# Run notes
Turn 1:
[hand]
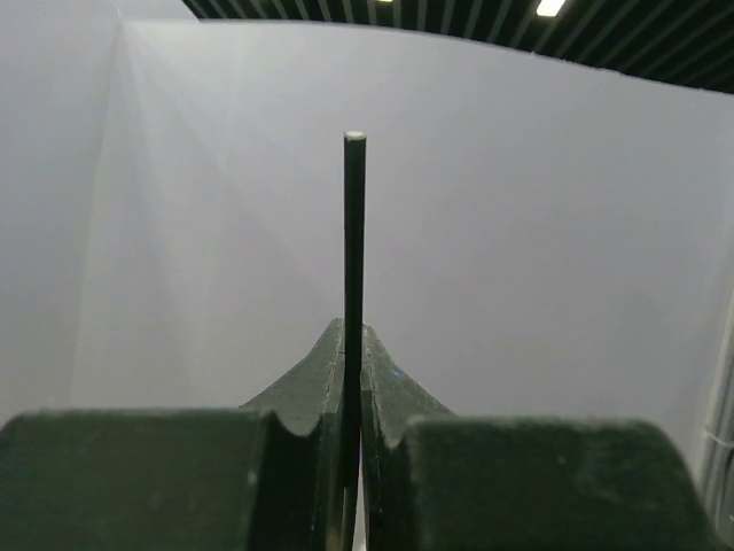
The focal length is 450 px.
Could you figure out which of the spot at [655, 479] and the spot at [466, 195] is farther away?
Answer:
Looks like the spot at [466, 195].
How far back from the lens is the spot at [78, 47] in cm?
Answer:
The camera is 65.1 cm from the spot at [78, 47].
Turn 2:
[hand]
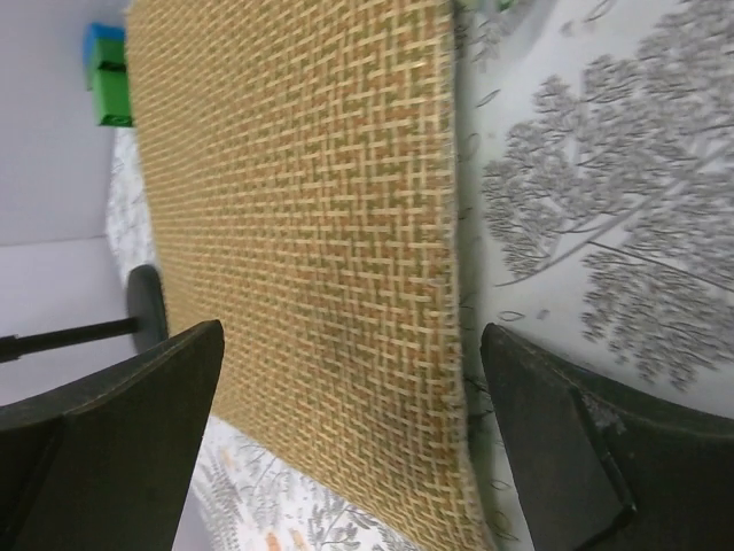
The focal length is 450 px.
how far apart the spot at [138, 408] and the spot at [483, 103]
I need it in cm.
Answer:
The distance is about 12.8 cm.
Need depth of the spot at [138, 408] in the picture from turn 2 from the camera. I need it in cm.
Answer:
Somewhere near 9.2 cm.
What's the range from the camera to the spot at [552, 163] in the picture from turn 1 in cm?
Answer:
Somewhere near 62.0 cm.
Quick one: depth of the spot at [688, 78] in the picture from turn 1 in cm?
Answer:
Maybe 278.4 cm.
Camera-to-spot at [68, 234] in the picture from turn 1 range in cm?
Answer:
70.0 cm.
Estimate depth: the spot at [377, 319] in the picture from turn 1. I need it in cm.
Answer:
Roughly 67.0 cm.
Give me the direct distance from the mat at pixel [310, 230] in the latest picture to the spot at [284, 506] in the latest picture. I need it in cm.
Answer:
~20.3 cm
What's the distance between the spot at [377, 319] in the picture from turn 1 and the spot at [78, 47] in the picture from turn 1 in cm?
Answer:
Roughly 59.3 cm in a straight line.
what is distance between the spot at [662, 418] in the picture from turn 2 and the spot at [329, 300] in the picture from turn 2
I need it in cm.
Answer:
Looks like 13.2 cm.
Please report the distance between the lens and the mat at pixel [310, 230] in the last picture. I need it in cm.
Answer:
Roughly 19.0 cm from the viewpoint.
